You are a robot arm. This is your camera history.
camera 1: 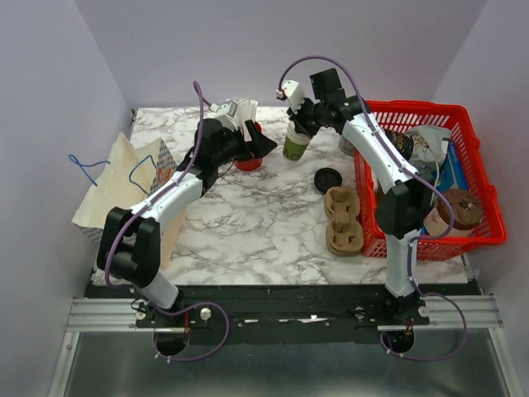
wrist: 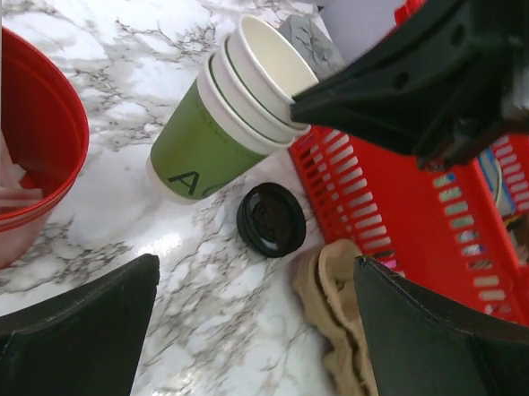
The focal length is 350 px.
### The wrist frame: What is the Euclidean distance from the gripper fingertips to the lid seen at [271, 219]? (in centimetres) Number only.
28.9

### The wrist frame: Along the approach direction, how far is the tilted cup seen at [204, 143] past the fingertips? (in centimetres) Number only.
12.4

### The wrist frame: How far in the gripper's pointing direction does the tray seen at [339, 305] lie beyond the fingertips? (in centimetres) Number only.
9.4

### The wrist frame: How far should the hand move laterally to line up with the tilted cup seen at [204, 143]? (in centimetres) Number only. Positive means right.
-4.1

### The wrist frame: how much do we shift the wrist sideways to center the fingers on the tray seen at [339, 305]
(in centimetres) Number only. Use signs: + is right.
8.3

